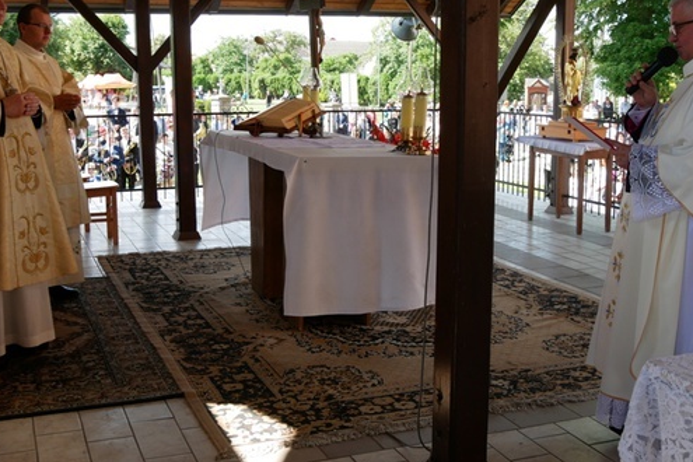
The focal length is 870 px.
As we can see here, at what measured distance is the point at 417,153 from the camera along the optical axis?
4.90 meters

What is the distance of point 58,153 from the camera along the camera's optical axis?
575 centimetres

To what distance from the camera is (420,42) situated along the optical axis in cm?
3145

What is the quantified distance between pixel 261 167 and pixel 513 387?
7.19 ft

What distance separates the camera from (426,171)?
4853 mm

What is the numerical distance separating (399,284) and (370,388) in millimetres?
963

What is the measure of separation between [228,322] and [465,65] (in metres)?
2.78

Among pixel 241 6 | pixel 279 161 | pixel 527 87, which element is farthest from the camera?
pixel 527 87

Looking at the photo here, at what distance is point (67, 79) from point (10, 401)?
2672 mm

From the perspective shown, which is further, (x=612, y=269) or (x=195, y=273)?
(x=195, y=273)

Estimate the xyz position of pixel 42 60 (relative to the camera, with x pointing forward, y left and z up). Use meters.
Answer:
(5.54, 1.94, 1.09)

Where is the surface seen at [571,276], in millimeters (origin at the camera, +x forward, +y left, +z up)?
(6465, -1664, -334)

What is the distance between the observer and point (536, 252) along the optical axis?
24.1 ft

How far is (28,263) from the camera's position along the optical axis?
416 centimetres

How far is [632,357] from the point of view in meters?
3.35

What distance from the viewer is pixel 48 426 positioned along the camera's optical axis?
3657 millimetres

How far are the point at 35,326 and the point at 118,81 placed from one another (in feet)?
68.0

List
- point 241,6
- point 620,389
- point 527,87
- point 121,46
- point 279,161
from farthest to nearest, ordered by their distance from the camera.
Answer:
point 527,87 > point 241,6 > point 121,46 > point 279,161 > point 620,389

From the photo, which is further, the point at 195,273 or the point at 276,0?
the point at 276,0

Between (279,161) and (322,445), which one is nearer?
(322,445)

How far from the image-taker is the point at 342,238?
4784 millimetres

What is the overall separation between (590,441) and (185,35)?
5659 mm

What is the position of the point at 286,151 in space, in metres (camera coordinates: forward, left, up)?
(4.82, 0.33, 0.44)
